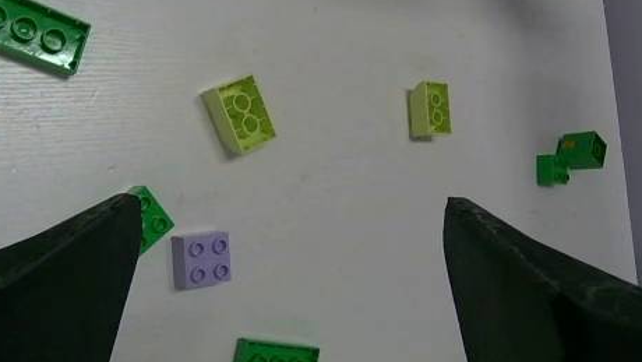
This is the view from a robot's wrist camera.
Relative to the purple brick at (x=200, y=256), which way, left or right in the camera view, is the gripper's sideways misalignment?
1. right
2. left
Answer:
1
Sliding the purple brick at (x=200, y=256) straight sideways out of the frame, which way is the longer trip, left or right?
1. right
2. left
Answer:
1
